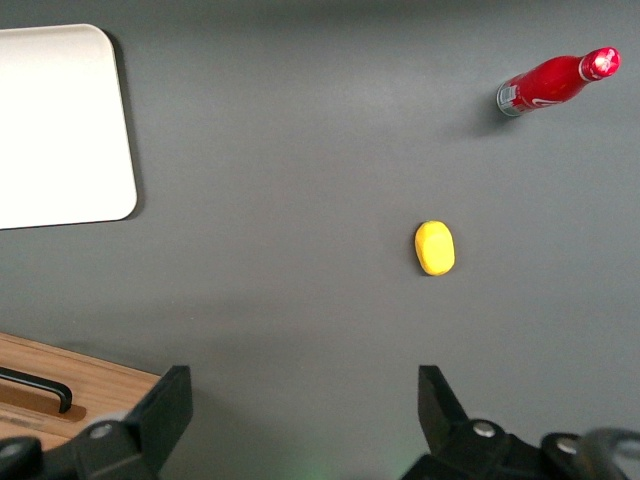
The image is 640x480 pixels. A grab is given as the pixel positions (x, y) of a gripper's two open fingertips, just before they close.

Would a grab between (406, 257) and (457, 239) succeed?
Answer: Yes

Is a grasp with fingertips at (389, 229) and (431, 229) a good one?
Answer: No

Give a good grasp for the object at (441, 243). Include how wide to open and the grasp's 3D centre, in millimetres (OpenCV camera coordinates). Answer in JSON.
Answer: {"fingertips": [[408, 251], [454, 242]], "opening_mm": 70, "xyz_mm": [158, 9, 570]}

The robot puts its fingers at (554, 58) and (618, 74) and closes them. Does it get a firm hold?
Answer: Yes

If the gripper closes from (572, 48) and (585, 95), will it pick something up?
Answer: Yes

